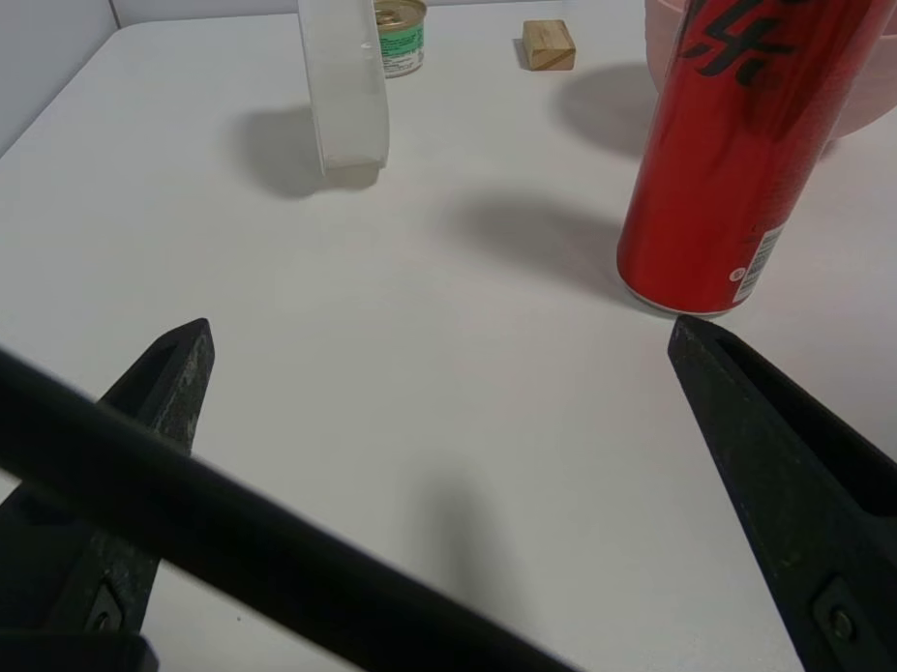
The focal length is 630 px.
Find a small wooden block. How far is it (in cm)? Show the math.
Pixel: (549, 44)
Edges: (523, 44), (574, 44)
Size in the image = 574 − 523 = 51 px
Real size ≈ 3.5 cm
Depth = focal length × real size ÷ size in the image = 630 × 3.5 ÷ 51 = 43.2 cm
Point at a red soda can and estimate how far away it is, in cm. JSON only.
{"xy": [772, 54], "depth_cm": 18.2}
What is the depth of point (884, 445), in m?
0.205
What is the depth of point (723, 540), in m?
0.184
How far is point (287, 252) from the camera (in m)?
0.300
